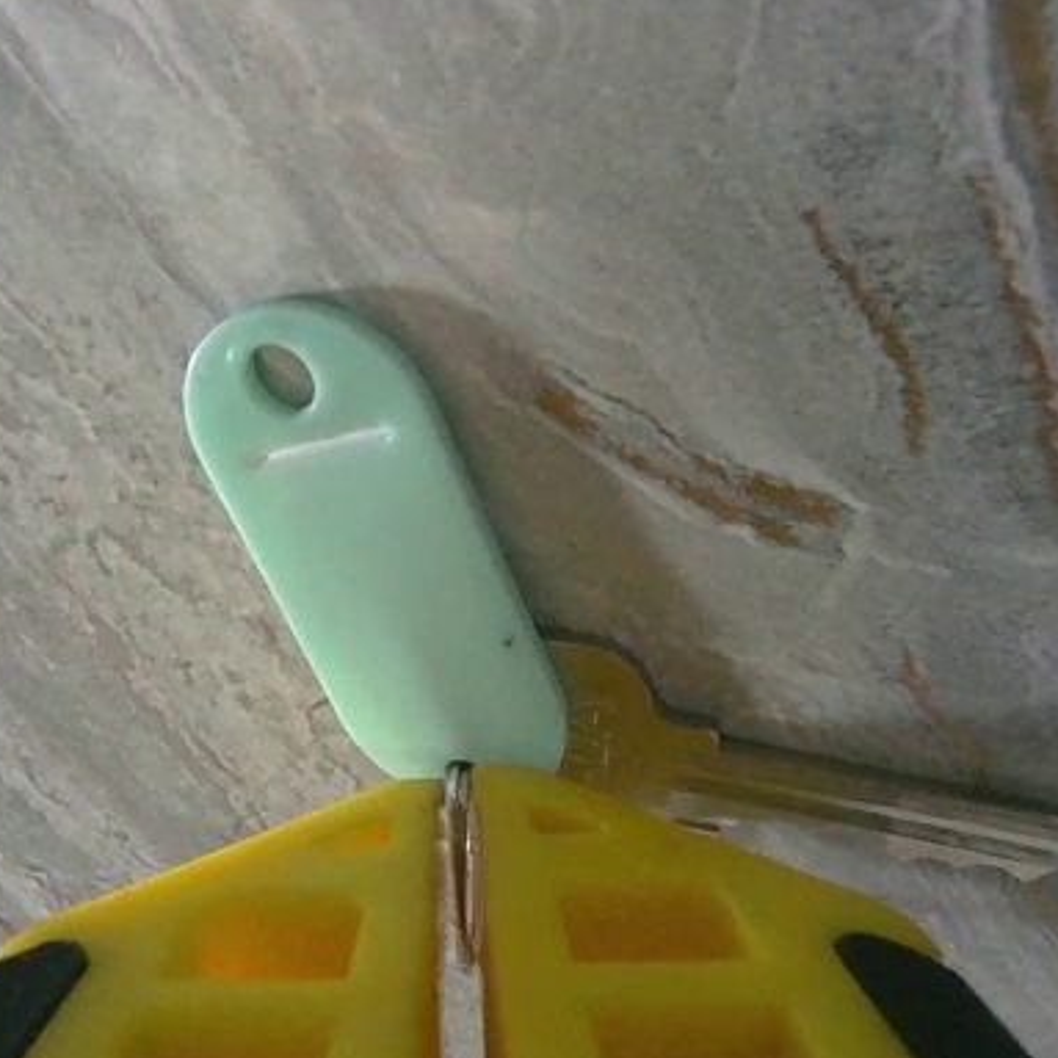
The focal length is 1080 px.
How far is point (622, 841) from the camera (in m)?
0.076
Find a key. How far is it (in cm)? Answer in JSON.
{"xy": [639, 752], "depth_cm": 9.1}
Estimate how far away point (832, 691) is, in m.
0.084
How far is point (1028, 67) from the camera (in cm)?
5.8
